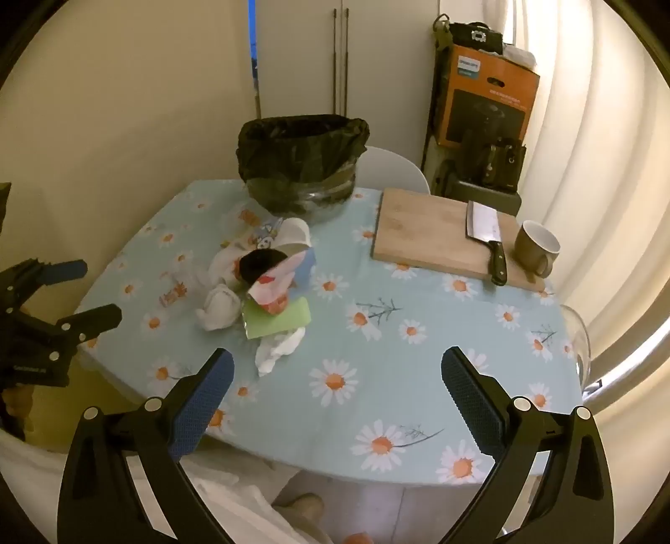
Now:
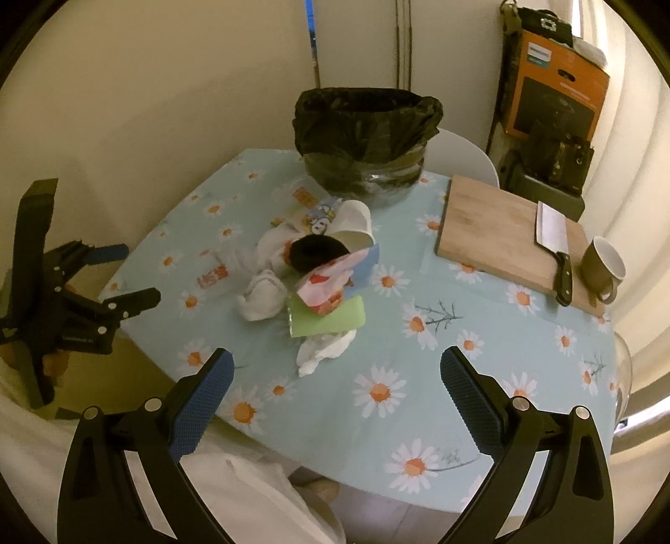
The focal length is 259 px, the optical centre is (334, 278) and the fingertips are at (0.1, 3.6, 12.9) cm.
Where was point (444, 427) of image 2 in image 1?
[402, 407]
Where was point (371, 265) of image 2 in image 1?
[309, 267]
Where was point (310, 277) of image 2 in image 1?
[258, 279]
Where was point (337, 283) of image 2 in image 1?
[282, 285]
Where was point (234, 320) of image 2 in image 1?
[195, 333]
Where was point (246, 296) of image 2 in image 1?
[205, 309]
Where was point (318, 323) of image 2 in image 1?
[270, 324]
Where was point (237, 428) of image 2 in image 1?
[209, 434]
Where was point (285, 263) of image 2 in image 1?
[236, 279]
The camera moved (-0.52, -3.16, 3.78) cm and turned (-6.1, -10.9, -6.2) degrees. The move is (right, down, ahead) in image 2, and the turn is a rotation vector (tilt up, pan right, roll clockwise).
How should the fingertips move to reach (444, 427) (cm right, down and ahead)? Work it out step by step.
In image 1: (402, 407)
Lens distortion: too large to triangulate
Depth by eye ~ 23.2 cm
Right of the camera ~ 12.2 cm
Down from the camera ~ 16.5 cm
Offset = (right, down, depth) - fingertips = (12.2, 16.5, 23.2) - (0.1, 3.6, 12.9) = (12.1, 12.9, 10.3) cm
Between the fingers? no
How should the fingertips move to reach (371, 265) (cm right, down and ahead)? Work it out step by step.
In image 1: (309, 267)
Lens distortion: small
Without the rotation = (309, 267) rotated by (6.1, 10.9, 6.2) degrees = (361, 239)
Shift in y = 239 - 265 = -26 px
Pixels from centre = 239 - 278 = -39 px
Depth = (focal length * move down - pixels from centre * move ahead) / shift = (259 * (-3.16) - (-39) * 3.78) / (-26) = (-818.44 - (-147.42)) / (-26) = -671.02 / (-26) = 25.8 cm
Right of the camera = (x - centre x) * depth / focal length = (371 - 334) * 25.8 / 259 = 3.7 cm
Down from the camera = (y - centre y) * depth / focal length = (265 - 278) * 25.8 / 259 = -1.3 cm
Offset = (right, down, depth) - fingertips = (3.7, -1.3, 25.8) - (0.1, 3.6, 12.9) = (3.6, -4.9, 12.9) cm
Between the fingers? no
